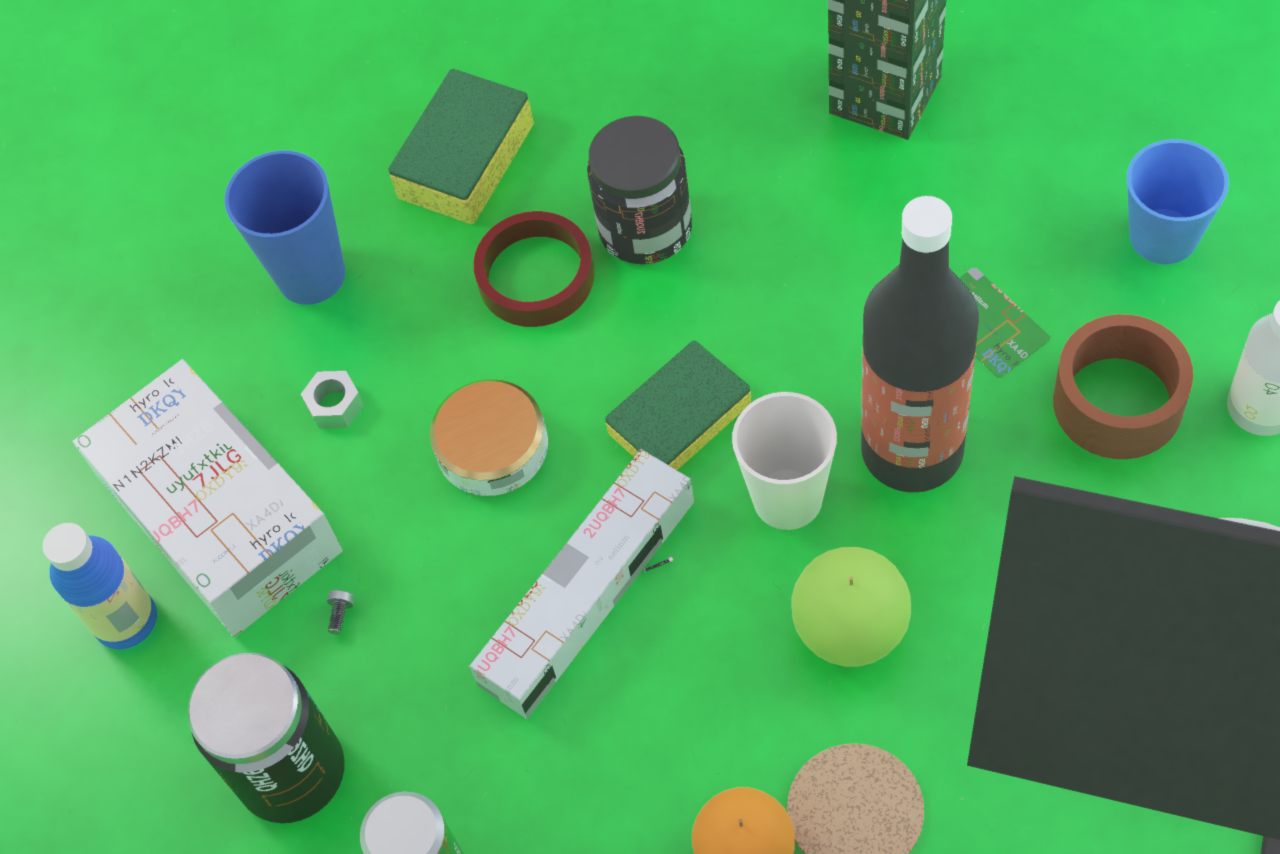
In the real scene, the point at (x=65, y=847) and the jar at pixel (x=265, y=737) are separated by 0.7 feet, point to point.
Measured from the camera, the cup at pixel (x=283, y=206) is 5.2 feet away.
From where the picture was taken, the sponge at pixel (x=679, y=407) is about 4.9 feet away.
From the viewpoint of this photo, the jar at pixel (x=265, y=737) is 4.2 feet away.
